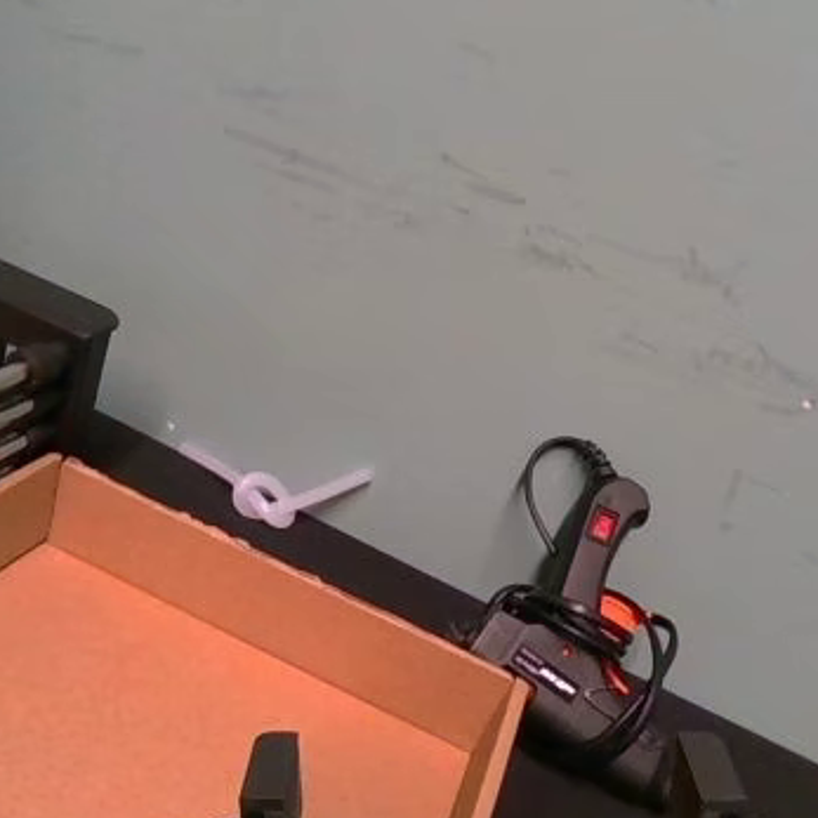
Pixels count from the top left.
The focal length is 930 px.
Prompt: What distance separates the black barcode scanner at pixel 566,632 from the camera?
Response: Around 35.7 centimeters.

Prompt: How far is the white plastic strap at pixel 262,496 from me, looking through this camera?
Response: Estimated at 43.5 centimeters.

